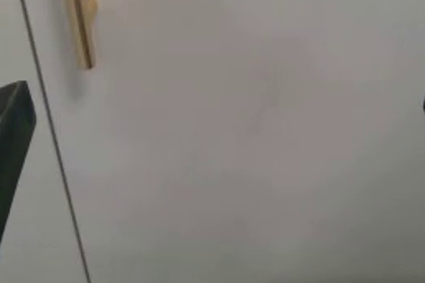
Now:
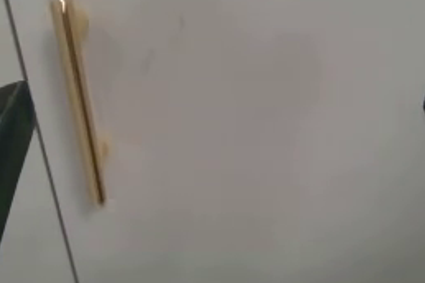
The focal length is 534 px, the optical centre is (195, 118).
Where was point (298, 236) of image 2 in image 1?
[310, 130]
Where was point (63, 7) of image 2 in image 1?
out of view
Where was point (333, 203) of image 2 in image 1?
[348, 84]
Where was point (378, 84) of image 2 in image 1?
out of view
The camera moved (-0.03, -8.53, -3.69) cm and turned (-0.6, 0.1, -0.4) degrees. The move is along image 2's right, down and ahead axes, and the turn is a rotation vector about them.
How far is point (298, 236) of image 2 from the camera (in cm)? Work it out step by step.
Same point in image 1: (310, 130)
Lens distortion: small
Corrected for the turn = (310, 130) rotated by (0.6, -0.1, 0.4) degrees = (309, 125)
Disparity in y = 125 - 236 = -111 px
Pixels from centre = 125 - 118 = 7 px
Depth = (focal length · move down - pixels from centre · move ahead) / disparity = (534 · (-8.53) - 7 · (-3.69)) / (-111) = (-4555.02 - (-25.83)) / (-111) = -4529.19 / (-111) = 40.8 cm
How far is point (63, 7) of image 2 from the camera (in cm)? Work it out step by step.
Same point in image 1: out of view, so can't triangulate
Depth by eye ≈ 25.8 cm
